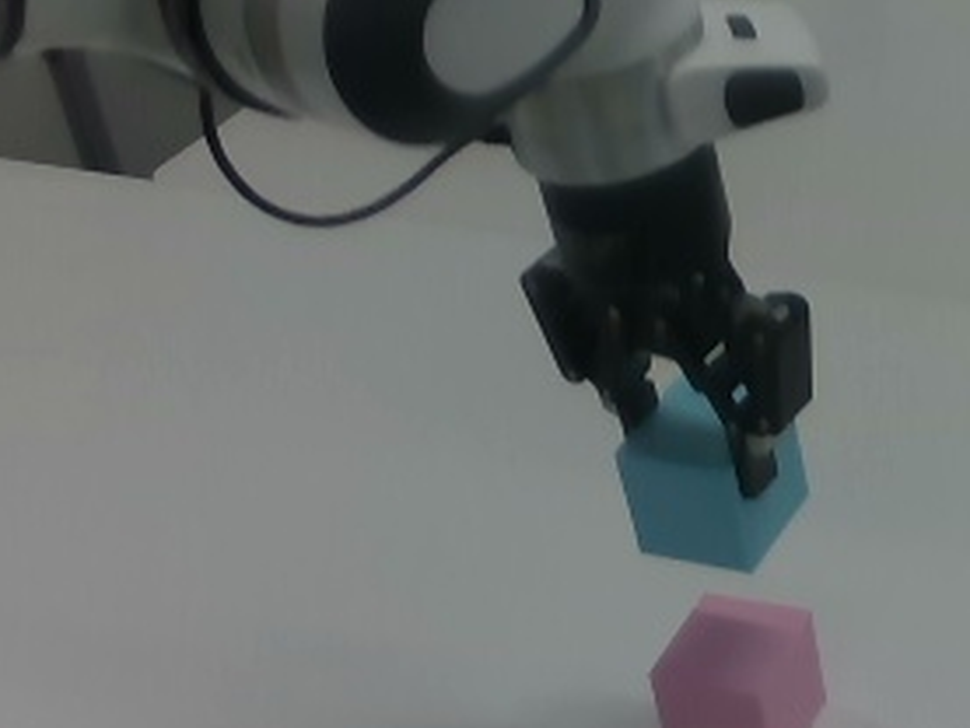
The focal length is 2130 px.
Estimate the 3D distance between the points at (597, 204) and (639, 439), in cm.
15.9
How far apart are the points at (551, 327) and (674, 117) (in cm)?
16.0
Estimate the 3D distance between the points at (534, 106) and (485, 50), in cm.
8.5
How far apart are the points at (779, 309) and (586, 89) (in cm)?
13.0
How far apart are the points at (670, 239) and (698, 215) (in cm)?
1.6
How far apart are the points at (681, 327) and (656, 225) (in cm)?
5.9
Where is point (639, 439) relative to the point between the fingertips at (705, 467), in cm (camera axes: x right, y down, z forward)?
-3.1, -1.3, 0.3
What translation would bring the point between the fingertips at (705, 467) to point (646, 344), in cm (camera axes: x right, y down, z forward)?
-2.4, -5.5, -4.8
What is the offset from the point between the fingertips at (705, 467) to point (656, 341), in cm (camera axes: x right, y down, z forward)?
-1.9, -5.6, -5.4
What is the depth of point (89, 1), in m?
0.756
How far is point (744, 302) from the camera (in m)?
0.882
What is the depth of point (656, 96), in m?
0.817
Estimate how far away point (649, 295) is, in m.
0.899
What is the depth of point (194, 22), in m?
0.763
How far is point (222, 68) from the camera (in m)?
0.772
